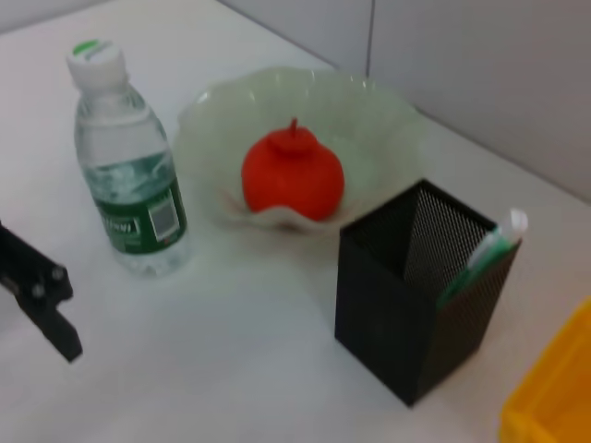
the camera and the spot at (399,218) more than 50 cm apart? No.
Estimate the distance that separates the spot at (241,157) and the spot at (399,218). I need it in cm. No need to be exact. 22 cm.
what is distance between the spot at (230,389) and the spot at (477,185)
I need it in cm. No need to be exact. 29 cm.
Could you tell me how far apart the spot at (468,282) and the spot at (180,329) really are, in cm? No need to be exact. 21 cm.
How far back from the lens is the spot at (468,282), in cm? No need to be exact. 29 cm.
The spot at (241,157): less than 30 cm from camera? No.
